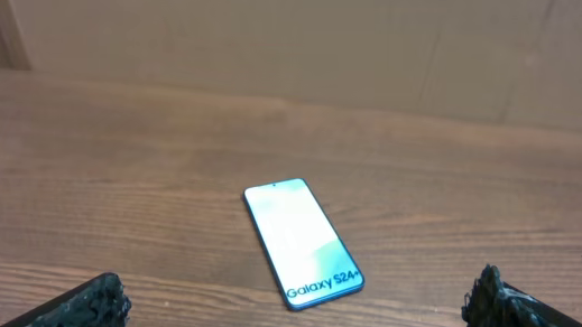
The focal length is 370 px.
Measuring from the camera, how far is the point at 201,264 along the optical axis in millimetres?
342

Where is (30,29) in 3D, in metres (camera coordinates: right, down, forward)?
(-0.427, -0.220, 0.610)

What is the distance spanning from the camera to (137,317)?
0.297 meters

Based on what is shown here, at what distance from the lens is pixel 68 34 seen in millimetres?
607

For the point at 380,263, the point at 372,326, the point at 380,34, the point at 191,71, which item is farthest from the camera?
the point at 191,71

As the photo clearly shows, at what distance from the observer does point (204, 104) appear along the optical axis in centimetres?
59.2

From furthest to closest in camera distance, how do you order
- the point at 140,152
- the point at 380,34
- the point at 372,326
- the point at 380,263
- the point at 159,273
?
the point at 380,34 > the point at 140,152 > the point at 380,263 > the point at 159,273 > the point at 372,326

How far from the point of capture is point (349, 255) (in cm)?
34.8

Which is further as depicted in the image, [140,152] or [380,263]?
[140,152]

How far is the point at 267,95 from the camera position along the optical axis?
631mm

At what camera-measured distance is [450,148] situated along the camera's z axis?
0.531 meters

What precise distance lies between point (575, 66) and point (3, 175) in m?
0.804

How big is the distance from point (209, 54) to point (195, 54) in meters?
0.023

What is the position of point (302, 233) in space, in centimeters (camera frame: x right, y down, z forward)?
(1.2, 7.1, 36.8)

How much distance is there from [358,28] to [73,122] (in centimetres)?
44.0

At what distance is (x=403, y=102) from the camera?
2.010ft

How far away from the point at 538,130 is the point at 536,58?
0.121 m

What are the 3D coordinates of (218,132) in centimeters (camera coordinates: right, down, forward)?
(-10.4, -4.4, 52.9)

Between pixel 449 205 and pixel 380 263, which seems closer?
pixel 380 263

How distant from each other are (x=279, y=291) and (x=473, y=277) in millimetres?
189

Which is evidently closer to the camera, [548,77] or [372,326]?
[372,326]

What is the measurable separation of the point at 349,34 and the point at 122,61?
380mm

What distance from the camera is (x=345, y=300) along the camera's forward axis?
1.047 ft
